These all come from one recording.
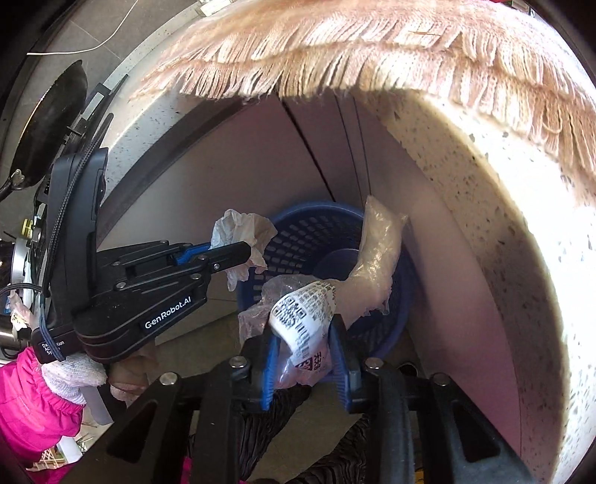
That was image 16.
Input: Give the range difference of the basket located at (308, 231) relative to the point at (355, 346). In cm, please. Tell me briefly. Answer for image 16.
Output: The basket located at (308, 231) is farther by 30.1 centimeters.
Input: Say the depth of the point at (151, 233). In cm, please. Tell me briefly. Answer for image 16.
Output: Roughly 26.8 centimeters from the viewpoint.
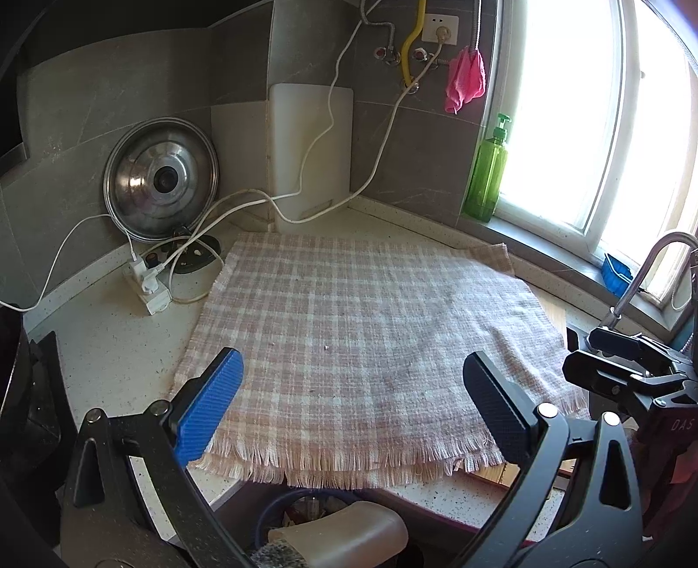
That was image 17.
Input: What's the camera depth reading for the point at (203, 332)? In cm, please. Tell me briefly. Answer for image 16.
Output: About 98.1 centimeters from the camera.
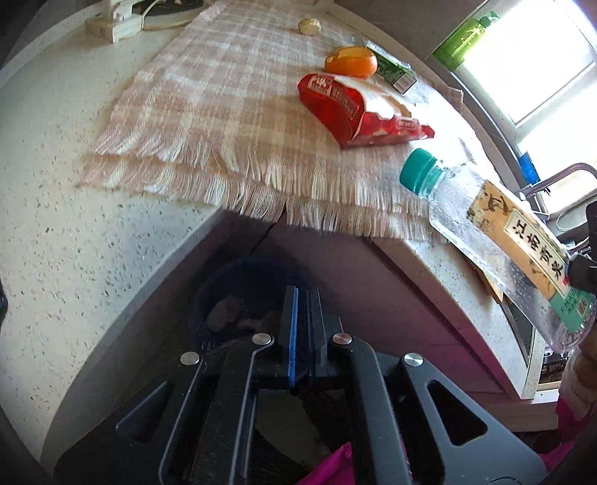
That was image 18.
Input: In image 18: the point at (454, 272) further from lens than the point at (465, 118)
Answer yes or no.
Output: no
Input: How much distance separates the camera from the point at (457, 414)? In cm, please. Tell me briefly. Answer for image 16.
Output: 4.7 centimeters or so.
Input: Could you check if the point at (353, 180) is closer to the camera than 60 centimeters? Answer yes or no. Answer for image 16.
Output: yes
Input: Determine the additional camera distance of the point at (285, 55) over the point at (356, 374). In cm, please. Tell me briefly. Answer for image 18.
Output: The point at (285, 55) is farther by 16.8 centimeters.
